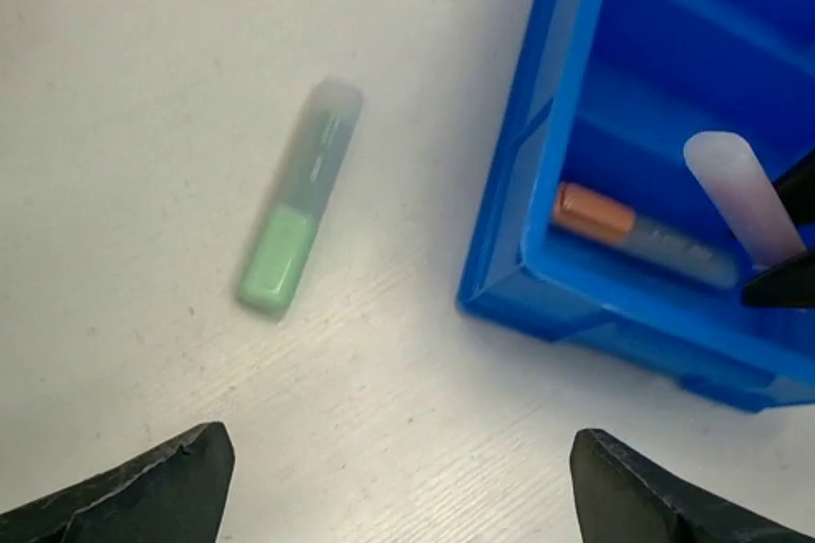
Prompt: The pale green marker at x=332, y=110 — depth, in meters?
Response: 0.32 meters

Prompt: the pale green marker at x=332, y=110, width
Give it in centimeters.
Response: 2 centimeters

